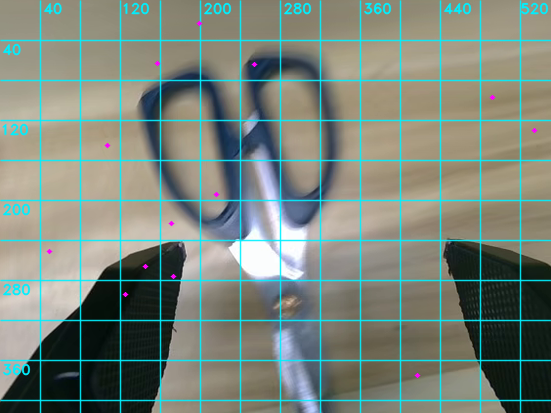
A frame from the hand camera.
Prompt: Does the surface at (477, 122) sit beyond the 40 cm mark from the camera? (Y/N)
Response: N

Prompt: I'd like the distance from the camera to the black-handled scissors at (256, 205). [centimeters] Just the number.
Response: 16.8

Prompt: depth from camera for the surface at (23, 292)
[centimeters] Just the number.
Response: 16.1

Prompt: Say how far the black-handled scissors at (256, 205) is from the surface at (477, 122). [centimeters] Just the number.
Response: 10.9

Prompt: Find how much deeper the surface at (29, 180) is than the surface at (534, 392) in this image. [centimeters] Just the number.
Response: 10.6

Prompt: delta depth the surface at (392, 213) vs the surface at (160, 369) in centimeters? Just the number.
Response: 8.8

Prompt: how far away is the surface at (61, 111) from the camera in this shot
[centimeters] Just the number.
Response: 17.8

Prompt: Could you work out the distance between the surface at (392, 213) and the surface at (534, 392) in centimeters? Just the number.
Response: 10.6

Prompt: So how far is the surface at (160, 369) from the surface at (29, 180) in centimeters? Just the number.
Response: 13.3

